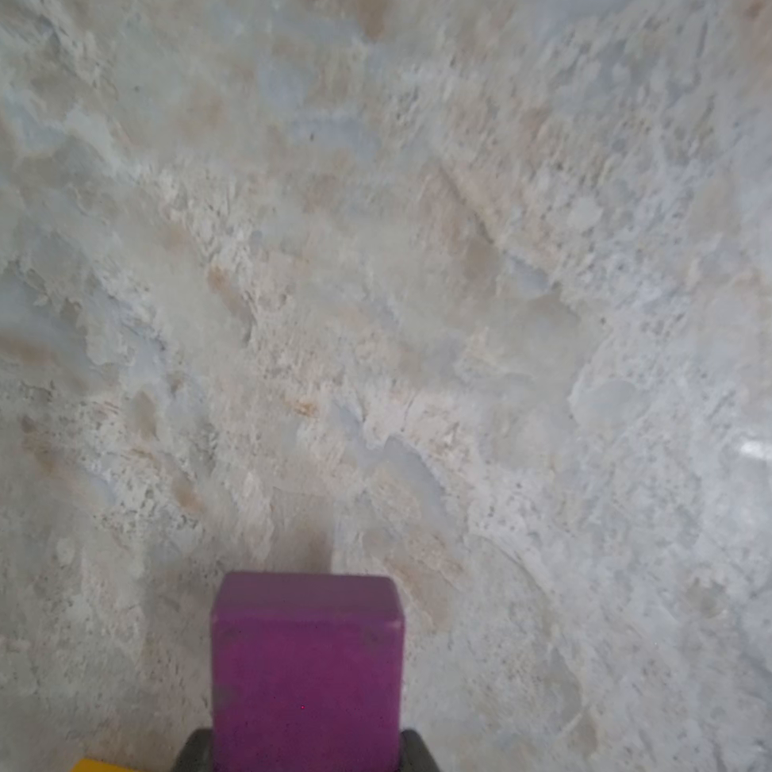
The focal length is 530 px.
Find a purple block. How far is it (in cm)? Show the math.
Pixel: (304, 632)
Edges: (213, 735), (398, 735)
Apparent size = 398 - 213 = 185 px
Actual size ≈ 2.7 cm
Distance = focal length × actual size / apparent size = 530 × 2.7 / 185 = 7.7 cm
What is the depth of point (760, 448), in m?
0.09
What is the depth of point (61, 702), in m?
0.12
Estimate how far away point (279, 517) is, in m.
0.11
